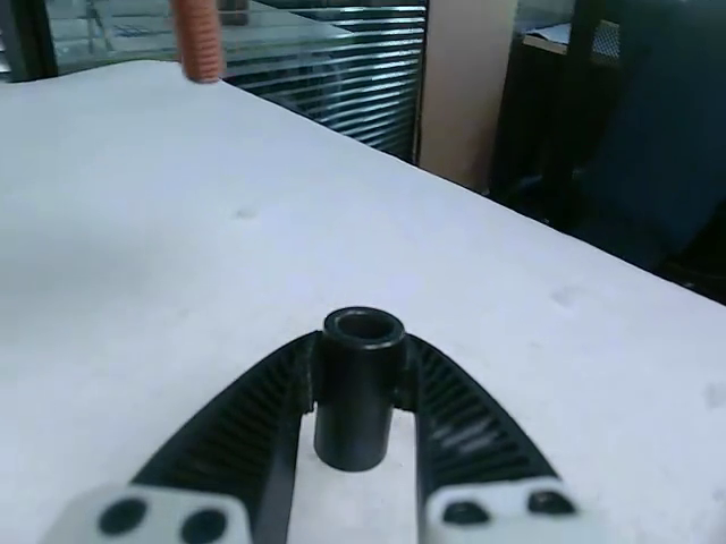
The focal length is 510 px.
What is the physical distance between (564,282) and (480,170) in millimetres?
890

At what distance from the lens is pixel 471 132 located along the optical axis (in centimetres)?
115.0

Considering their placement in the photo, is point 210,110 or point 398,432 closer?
point 398,432

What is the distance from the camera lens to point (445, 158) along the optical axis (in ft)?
3.717

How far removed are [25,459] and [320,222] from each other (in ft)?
0.834

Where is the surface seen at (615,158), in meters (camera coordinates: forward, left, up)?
(0.441, -0.207, 0.098)

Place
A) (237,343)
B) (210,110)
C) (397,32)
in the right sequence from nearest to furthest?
1. (237,343)
2. (210,110)
3. (397,32)

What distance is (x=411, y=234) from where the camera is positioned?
0.423 meters

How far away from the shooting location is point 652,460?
26.9 cm

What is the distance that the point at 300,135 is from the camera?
1.840ft

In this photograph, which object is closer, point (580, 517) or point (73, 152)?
point (580, 517)

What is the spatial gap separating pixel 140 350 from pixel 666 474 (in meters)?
0.283

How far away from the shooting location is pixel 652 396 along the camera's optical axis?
1.015ft

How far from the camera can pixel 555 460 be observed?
0.851ft

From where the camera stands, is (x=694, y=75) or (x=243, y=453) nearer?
(x=243, y=453)

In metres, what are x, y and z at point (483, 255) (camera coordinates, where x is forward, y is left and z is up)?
(0.413, -0.089, 0.014)

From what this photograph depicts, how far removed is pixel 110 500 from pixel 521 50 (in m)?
1.386

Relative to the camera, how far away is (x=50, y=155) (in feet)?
1.426

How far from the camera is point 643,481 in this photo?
25.7cm

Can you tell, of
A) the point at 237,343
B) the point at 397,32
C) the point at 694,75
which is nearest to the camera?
the point at 237,343

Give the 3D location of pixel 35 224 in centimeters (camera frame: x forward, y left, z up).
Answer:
(35.4, 23.3, 3.3)

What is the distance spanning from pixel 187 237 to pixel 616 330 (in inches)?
12.21

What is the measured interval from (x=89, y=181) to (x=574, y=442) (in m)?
0.396
